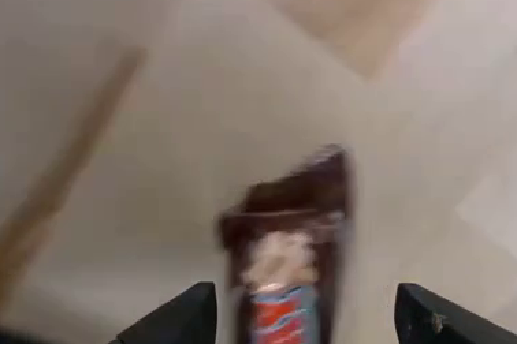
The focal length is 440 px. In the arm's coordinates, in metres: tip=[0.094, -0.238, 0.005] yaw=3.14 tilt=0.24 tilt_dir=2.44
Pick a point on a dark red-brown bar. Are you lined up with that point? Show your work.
Dark red-brown bar: pixel (282, 320)
Where the gripper would land: (305, 292)
Offset right in the image ≈ -0.007 m
Offset up in the image ≈ -0.006 m
Image right, in the arm's axes = (cos(yaw), sin(yaw)) = (cos(3.14), sin(3.14)) = (-1.000, 0.002)
Image up, in the arm's axes = (-sin(yaw), cos(yaw)) = (-0.002, -1.000)
Move = offset right * image right + offset up * image up = -0.007 * (-1.000, 0.002) + (-0.006) * (-0.002, -1.000) = (0.007, 0.006) m
Goal = tip + move = (0.094, -0.238) + (0.007, 0.006) = (0.101, -0.232) m
Length of the move = sqrt(0.007^2 + 0.006^2) = 0.009 m
Lined up (within 0.02 m)? 0.009 < 0.02, so yes
